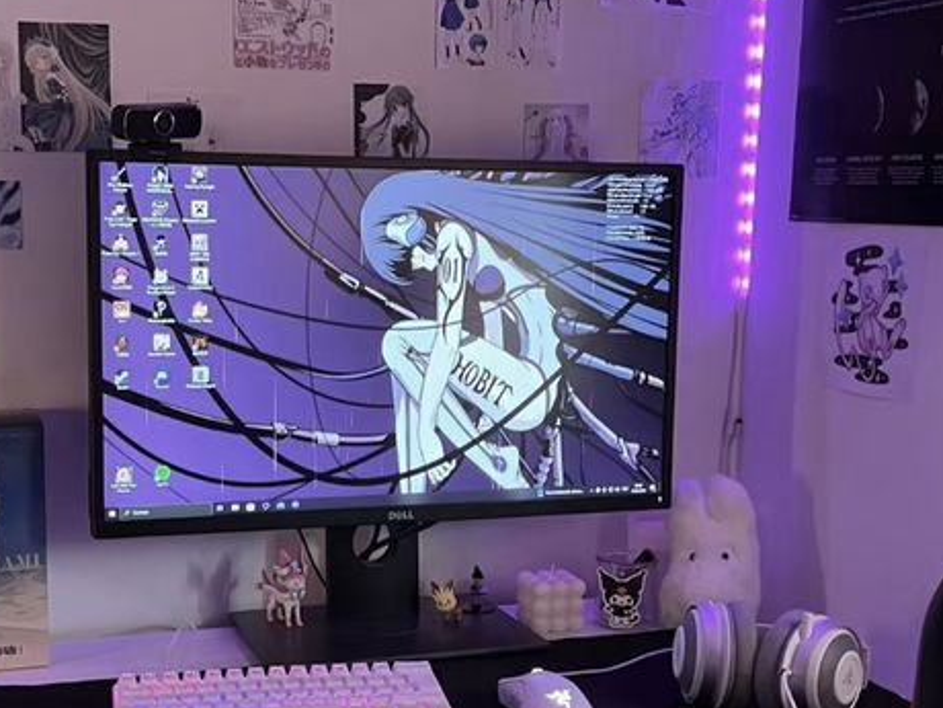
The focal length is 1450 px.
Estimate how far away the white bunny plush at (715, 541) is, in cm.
166.0
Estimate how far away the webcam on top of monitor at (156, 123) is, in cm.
146.9
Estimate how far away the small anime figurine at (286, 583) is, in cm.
164.1
